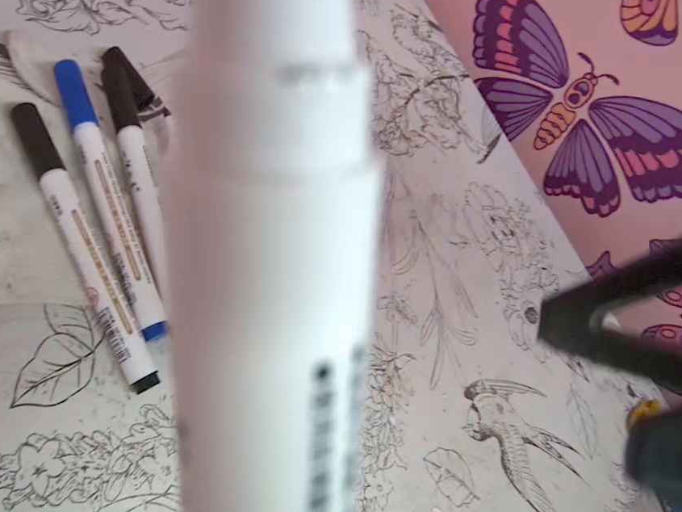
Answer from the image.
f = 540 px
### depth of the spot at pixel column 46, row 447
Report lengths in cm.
20.0 centimetres.

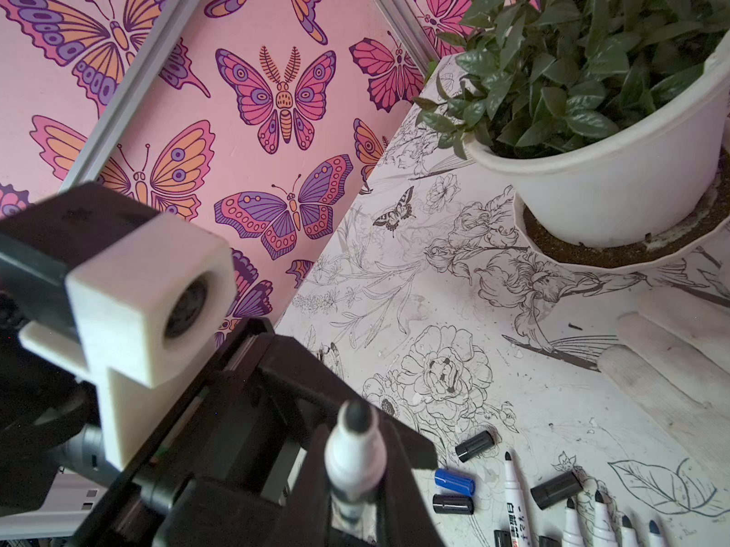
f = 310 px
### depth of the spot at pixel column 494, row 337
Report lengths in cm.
32.6 centimetres.

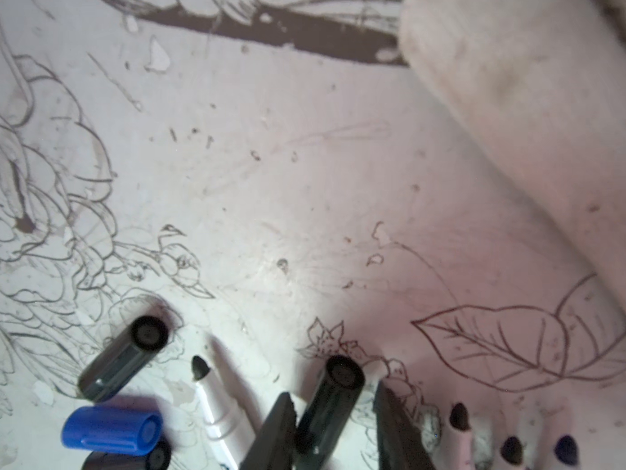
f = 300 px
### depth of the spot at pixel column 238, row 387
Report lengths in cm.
10.8 centimetres.

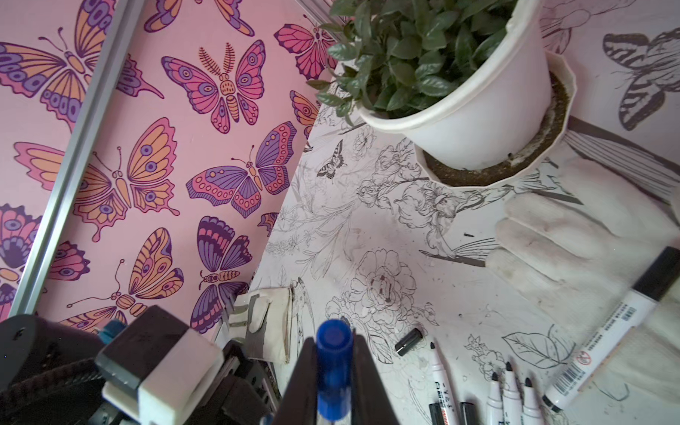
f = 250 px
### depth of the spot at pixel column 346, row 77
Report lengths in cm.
24.2 centimetres.

